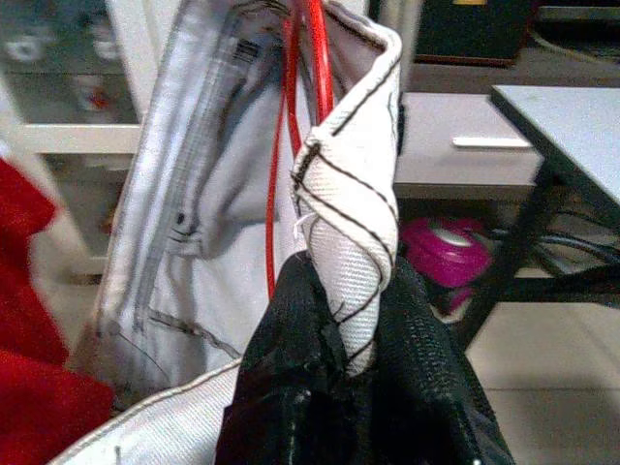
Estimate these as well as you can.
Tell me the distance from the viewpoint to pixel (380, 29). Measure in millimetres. around 80 millimetres
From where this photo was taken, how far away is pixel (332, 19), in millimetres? around 97 millimetres
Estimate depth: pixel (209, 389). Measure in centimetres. around 9 centimetres
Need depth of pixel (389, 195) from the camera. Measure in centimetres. around 6 centimetres
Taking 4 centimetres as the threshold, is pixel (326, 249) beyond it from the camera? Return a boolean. true
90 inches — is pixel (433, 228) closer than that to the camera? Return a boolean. true
